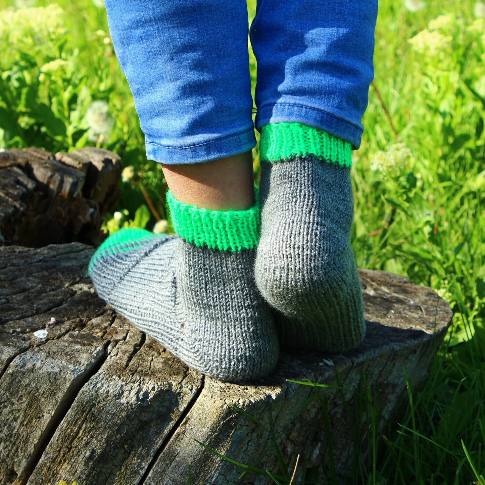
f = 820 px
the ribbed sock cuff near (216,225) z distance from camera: 27.9 inches
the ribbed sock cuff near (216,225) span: 3.1 inches
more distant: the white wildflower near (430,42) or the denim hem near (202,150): The white wildflower
